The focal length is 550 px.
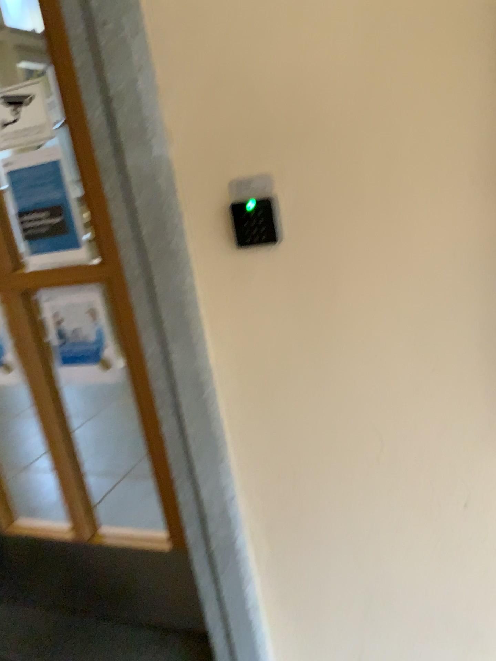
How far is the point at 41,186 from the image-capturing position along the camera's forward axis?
148cm

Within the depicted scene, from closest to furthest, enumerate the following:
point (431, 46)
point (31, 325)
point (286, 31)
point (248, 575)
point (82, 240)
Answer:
point (431, 46) < point (286, 31) < point (248, 575) < point (82, 240) < point (31, 325)

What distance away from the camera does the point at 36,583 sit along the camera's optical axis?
6.41 feet

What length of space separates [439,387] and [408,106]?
488 mm

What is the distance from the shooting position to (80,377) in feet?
5.36

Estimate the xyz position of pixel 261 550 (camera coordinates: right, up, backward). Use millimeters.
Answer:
(32, -508, -1236)

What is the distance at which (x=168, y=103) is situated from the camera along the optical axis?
101cm

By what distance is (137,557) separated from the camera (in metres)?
1.73

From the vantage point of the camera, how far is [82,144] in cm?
115

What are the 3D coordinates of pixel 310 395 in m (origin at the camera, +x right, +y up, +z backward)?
(0.13, -0.14, -1.09)

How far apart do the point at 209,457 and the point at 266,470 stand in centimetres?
12

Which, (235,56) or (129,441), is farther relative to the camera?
(129,441)

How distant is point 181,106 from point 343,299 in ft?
1.52

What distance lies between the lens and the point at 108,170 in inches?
41.5

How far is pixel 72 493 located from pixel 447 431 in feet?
3.98

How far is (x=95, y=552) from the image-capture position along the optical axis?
71.0 inches

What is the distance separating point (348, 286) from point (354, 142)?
0.25 meters

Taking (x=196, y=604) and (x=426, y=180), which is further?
(x=196, y=604)

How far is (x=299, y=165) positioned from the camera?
970 millimetres

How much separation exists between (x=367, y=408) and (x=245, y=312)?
30 cm

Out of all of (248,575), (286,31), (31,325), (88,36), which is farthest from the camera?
(31,325)

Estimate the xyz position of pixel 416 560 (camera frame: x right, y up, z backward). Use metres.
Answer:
(0.34, -0.48, -1.12)

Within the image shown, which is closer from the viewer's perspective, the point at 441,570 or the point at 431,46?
the point at 431,46
